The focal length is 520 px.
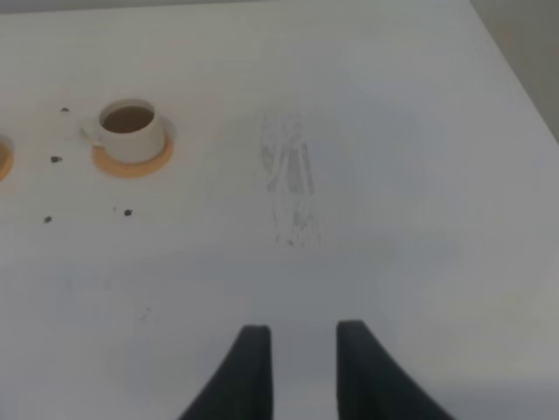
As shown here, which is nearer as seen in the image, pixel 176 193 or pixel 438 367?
pixel 438 367

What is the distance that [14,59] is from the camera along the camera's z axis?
0.595 m

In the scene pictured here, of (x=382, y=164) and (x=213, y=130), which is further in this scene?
(x=213, y=130)

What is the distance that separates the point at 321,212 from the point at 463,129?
0.569 ft

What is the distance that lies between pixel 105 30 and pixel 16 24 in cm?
11.3

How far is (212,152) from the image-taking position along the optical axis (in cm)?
49.3

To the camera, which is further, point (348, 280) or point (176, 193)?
point (176, 193)

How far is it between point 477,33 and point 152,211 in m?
0.427

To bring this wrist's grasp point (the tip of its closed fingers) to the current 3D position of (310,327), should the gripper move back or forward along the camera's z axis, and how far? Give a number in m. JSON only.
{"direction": "forward", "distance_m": 0.256}

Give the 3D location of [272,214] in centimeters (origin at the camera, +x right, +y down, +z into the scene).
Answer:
(-0.5, 0.1, 44.3)

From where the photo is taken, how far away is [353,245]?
42.2 cm

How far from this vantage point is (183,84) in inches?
22.10

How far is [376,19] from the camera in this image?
0.635m

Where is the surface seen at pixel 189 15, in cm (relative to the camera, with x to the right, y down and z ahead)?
(-10.7, -24.2, 64.9)

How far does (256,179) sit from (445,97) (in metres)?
0.219

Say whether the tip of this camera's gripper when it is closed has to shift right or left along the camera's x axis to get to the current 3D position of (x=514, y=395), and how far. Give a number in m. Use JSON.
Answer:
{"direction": "right", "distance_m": 0.043}

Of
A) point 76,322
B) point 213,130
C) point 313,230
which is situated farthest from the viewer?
point 213,130

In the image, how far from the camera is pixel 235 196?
0.457 metres

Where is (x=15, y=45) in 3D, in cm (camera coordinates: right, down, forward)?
(-30.2, -19.3, 61.2)

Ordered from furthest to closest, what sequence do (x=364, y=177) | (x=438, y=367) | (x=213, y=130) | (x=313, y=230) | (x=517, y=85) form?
(x=517, y=85)
(x=213, y=130)
(x=364, y=177)
(x=313, y=230)
(x=438, y=367)

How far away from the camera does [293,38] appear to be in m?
0.614

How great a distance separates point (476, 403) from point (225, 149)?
0.975 feet

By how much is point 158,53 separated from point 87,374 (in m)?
0.548

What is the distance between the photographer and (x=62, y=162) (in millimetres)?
487

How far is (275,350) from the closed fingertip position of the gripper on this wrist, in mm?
252

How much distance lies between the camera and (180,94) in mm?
550

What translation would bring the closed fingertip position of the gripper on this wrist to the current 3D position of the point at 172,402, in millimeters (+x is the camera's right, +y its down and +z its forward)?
(-73, 91, 223)
